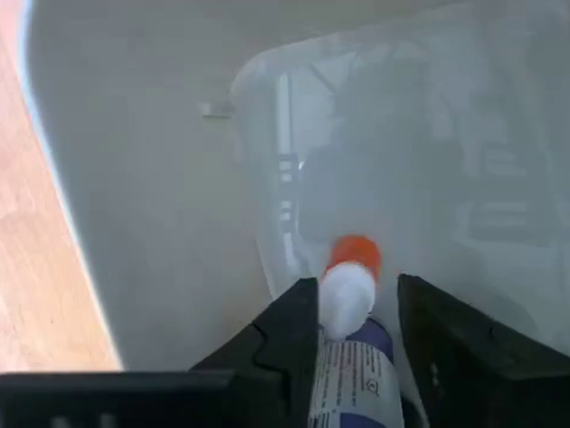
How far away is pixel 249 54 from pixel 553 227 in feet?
0.40

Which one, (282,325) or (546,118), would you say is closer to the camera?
(282,325)

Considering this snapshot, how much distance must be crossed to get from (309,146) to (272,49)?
3.7cm

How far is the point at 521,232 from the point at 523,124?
37 millimetres

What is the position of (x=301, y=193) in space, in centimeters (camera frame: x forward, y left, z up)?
(13.6, -0.6, 0.7)

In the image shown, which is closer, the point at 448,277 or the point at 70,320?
the point at 448,277

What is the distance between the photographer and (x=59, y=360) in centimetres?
19.7

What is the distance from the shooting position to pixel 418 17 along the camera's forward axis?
0.12 meters

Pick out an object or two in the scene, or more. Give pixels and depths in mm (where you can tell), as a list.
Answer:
- white cap (341,299): 94 mm
- small food coloring bottle (347,346)

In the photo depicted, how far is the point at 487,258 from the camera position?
13.1 cm

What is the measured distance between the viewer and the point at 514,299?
0.13 meters

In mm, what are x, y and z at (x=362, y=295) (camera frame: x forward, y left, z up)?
(95, -20, -20)

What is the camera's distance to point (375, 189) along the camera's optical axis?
133 millimetres

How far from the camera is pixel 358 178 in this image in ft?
0.44

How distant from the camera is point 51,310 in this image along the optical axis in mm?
191

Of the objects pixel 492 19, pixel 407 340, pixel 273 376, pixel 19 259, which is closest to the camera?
pixel 273 376

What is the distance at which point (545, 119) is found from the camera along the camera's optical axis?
12.0 cm

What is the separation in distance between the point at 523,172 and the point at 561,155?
1.3 centimetres
